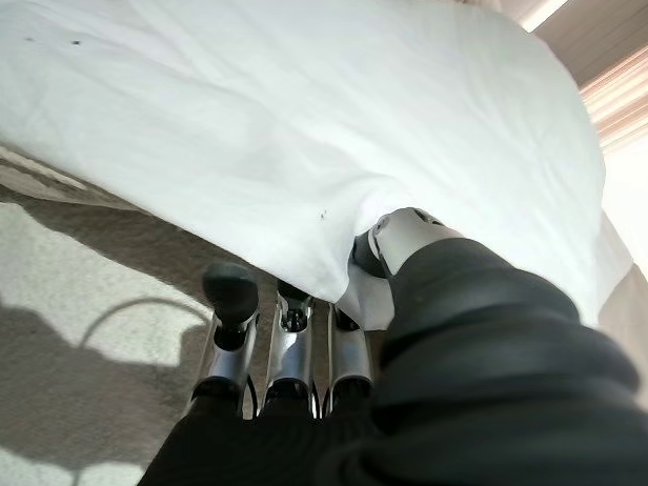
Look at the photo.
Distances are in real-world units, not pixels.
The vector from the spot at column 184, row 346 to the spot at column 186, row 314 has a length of 2 cm.
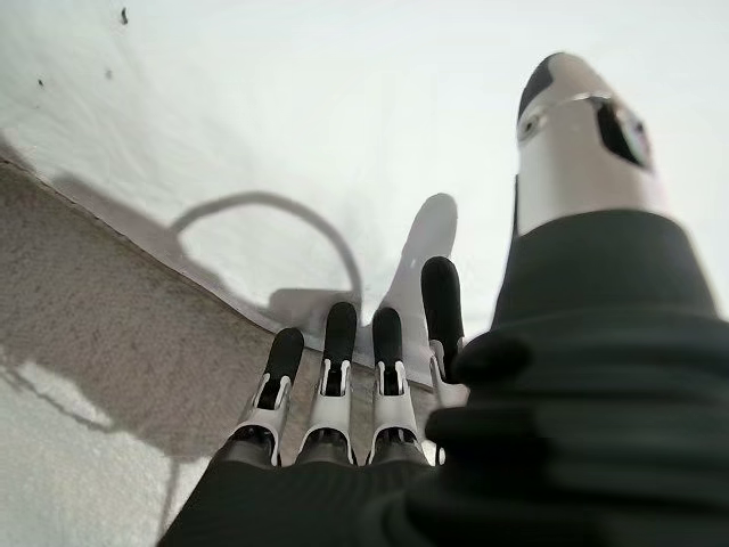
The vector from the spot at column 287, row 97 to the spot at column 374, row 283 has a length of 10 cm.
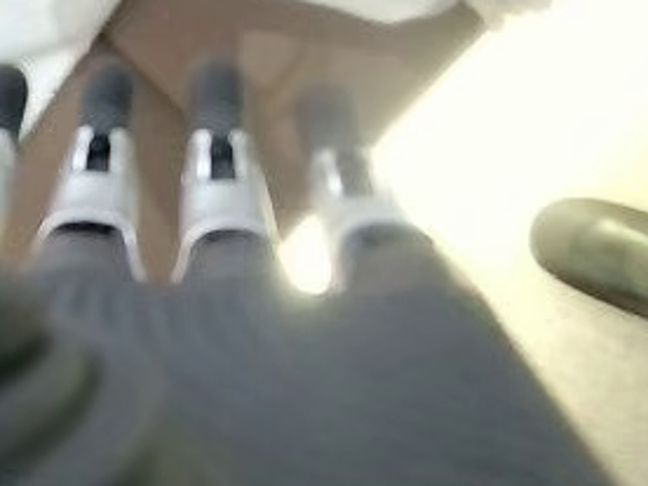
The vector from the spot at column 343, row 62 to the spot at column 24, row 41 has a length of 19 cm.
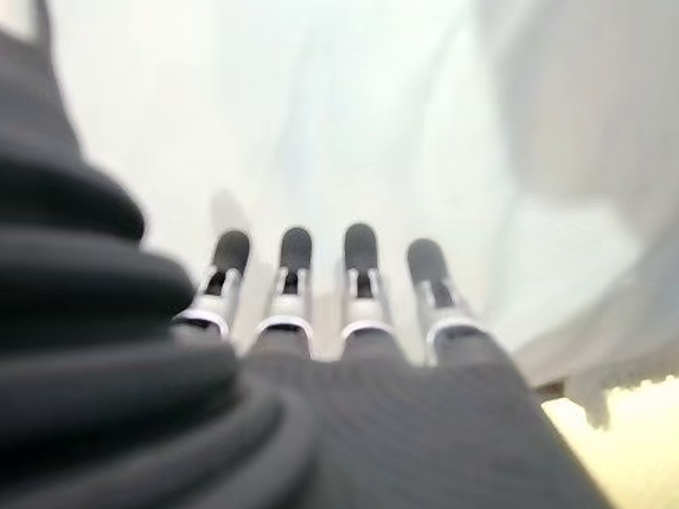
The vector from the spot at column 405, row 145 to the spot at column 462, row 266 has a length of 9 cm.
